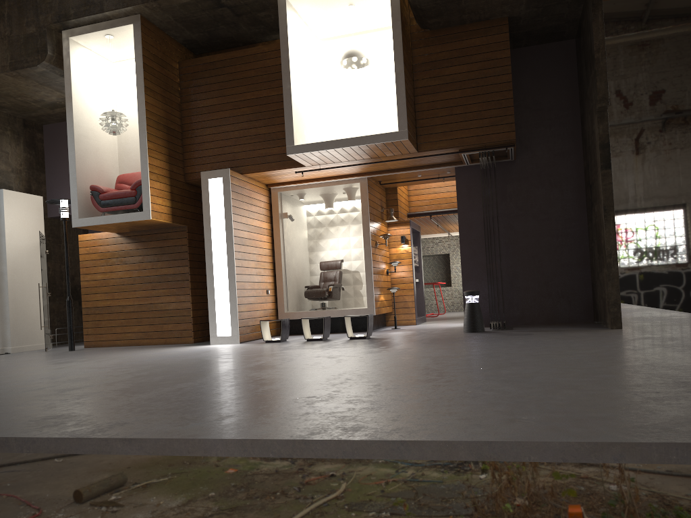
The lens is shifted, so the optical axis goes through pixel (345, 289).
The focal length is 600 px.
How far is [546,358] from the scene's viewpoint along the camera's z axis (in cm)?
566

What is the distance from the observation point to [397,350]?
24.3 feet

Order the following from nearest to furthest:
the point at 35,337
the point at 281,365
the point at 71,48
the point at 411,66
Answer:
the point at 281,365, the point at 411,66, the point at 71,48, the point at 35,337

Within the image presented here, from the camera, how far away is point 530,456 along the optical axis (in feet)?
8.69

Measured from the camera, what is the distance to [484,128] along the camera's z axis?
9760 mm

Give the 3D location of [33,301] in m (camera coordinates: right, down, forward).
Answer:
(-6.37, 0.26, 12.20)

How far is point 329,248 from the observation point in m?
13.6

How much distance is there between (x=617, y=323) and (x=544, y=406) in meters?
5.97

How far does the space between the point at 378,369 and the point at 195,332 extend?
653 cm

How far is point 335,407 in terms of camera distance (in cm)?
375

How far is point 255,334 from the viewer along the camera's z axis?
11100 mm

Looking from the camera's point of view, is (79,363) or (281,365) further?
(79,363)

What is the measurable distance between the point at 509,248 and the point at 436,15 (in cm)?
421

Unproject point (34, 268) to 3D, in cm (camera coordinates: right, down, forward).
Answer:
(-639, -41, 1228)

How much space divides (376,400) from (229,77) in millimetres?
8785

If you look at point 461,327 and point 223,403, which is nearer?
point 223,403

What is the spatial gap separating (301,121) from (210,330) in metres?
3.96

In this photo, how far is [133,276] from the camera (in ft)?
38.1

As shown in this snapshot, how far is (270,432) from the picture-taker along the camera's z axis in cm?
316

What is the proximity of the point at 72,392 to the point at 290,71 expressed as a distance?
649 cm

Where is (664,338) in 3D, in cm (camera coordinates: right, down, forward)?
(369, 57, 693)

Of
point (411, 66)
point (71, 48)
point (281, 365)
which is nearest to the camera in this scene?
point (281, 365)

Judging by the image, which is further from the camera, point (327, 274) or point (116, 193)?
point (327, 274)
